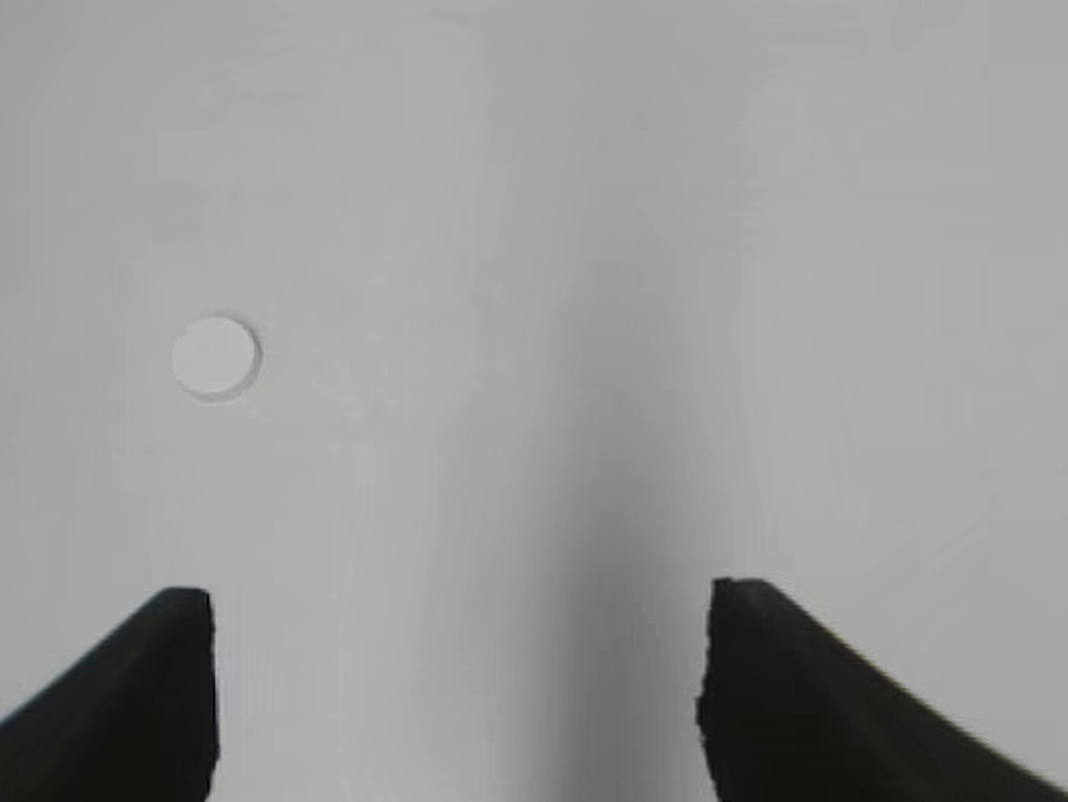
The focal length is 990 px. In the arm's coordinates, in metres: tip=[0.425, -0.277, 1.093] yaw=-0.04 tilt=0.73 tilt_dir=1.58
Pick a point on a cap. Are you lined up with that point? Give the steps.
Cap: at (216, 358)
Where the gripper would land if lowered vertically: (480, 729)
Offset right in the picture ~ -0.124 m
Offset up in the picture ~ 0.170 m
Picture right, in the arm's axes = (cos(yaw), sin(yaw)) = (cos(-0.04), sin(-0.04)) = (0.999, -0.040)
Picture up, in the arm's axes = (-sin(yaw), cos(yaw)) = (0.040, 0.999)
Move = offset right * picture right + offset up * picture up = -0.124 * (0.999, -0.040) + 0.170 * (0.040, 0.999) = (-0.117, 0.175) m
New position = tip + move = (0.425, -0.277) + (-0.117, 0.175) = (0.308, -0.102) m
Distance to move = sqrt((-0.117)**2 + 0.175**2) = 0.211 m
Lined up (within 0.02 m)? 0.211 >= 0.02, so no
